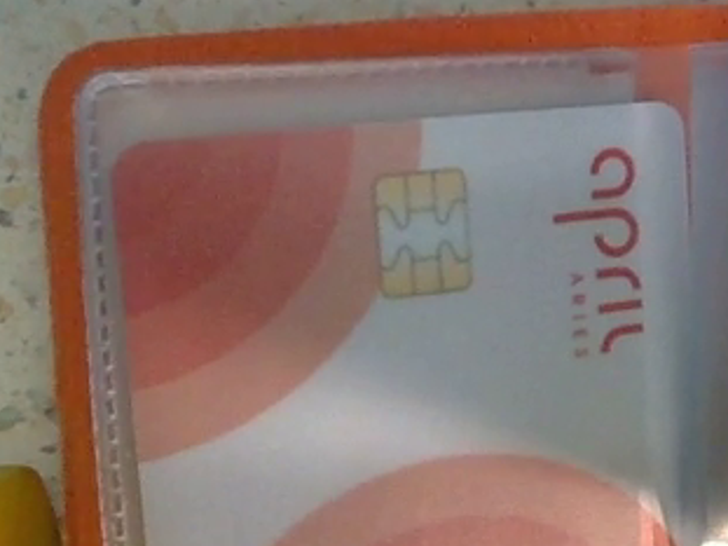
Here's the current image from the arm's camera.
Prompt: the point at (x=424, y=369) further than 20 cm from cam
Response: nope

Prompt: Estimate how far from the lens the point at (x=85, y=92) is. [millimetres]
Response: I'd say 89 mm.

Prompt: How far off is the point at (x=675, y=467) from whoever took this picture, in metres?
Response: That's 0.090 m.

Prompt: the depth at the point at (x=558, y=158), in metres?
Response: Close to 0.085 m.

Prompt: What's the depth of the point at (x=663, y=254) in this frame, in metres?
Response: Maybe 0.087 m.

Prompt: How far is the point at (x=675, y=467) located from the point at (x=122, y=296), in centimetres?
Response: Roughly 5.5 cm.

